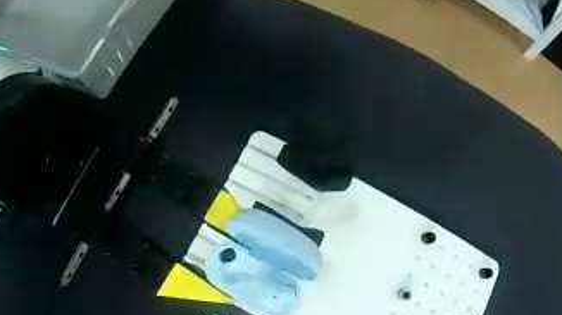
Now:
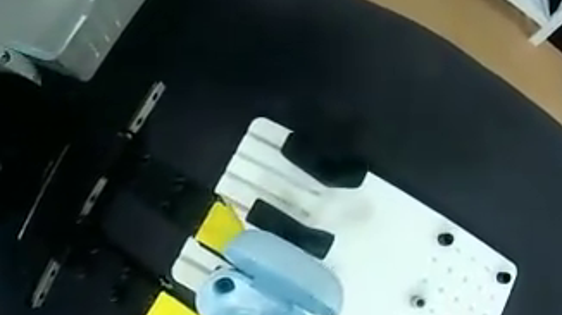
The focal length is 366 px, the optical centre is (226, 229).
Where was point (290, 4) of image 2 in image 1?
[286, 29]
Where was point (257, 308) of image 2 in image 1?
[254, 272]
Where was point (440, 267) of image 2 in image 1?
[424, 264]
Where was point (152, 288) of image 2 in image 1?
[167, 260]
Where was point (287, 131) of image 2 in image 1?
[282, 143]
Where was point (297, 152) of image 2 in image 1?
[291, 161]
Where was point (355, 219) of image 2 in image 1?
[344, 219]
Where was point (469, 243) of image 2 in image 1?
[451, 241]
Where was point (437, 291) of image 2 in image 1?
[422, 286]
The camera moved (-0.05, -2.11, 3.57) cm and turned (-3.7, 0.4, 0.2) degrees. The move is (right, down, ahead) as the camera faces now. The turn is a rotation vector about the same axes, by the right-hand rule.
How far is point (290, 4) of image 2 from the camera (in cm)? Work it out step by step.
Same point in image 1: (286, 29)
Lens distortion: too large to triangulate
Estimated depth: about 32.1 cm
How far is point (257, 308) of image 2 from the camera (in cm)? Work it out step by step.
Same point in image 1: (254, 272)
Lens distortion: small
Corrected for the turn = (254, 272) rotated by (3.7, -0.4, -0.2) degrees = (251, 248)
Parallax in y = 248 - 308 = -60 px
Pixels from centre = 248 - 229 = 19 px
Depth = (focal length * move down - pixels from centre * move ahead) / parallax = (366 * (-2.11) - 19 * 3.57) / (-60) = (-772.26 - 67.83) / (-60) = -840.09 / (-60) = 14.0 cm
